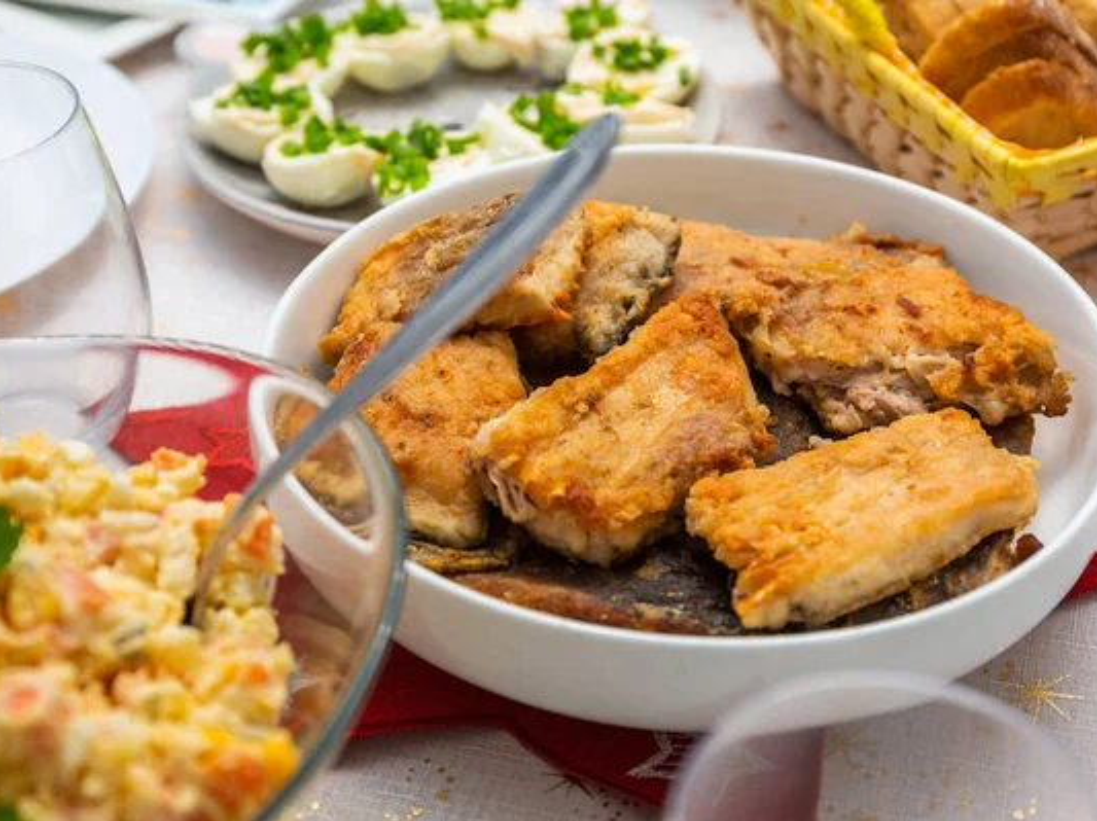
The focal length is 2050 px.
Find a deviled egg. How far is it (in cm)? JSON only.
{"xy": [254, 114], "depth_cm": 85.8}
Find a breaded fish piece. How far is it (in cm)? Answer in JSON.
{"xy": [871, 328], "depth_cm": 65.4}
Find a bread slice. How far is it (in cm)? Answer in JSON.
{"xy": [1040, 105], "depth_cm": 76.9}
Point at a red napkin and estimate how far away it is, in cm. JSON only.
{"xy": [427, 684], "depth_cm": 61.3}
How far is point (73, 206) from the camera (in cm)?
66.9
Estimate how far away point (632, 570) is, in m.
0.594
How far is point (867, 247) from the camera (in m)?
0.708
